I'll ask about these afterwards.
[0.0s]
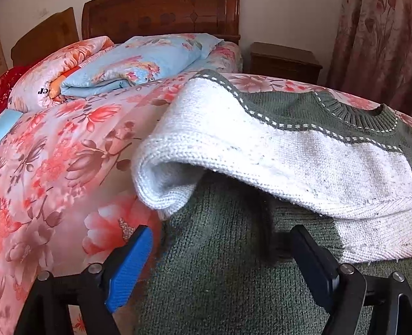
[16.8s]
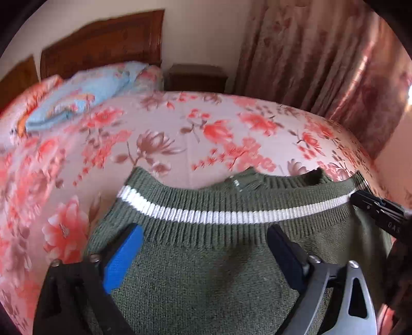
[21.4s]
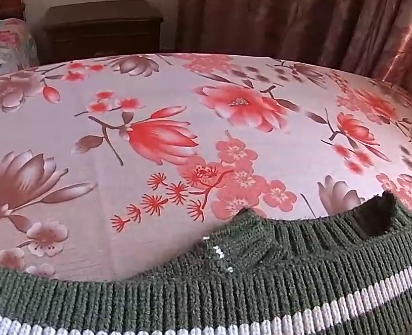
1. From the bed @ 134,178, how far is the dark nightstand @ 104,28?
1.171 m
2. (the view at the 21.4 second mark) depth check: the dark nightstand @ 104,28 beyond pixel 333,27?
yes
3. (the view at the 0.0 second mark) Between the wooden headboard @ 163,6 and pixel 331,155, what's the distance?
1.661 m
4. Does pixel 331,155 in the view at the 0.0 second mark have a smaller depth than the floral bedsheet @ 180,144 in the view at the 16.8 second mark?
yes
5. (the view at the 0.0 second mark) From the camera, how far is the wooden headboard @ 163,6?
1.158 m
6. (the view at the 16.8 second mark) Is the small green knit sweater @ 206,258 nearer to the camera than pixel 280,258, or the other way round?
pixel 280,258
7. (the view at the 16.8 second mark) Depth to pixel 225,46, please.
1.105 m
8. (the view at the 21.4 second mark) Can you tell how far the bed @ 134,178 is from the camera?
0.181 m
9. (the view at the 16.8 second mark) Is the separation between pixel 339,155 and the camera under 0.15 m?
no
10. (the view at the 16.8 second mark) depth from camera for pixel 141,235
0.105 m
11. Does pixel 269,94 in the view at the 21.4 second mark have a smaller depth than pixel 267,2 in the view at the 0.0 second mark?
yes
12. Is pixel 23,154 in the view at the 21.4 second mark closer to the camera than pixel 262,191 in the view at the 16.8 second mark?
no
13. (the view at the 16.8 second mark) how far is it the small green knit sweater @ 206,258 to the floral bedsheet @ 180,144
0.147 m
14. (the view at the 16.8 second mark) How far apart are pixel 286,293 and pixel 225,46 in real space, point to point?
1.703 m
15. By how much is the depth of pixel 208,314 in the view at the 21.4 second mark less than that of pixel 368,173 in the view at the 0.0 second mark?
0.023 m
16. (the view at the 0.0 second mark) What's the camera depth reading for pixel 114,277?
0.067 m
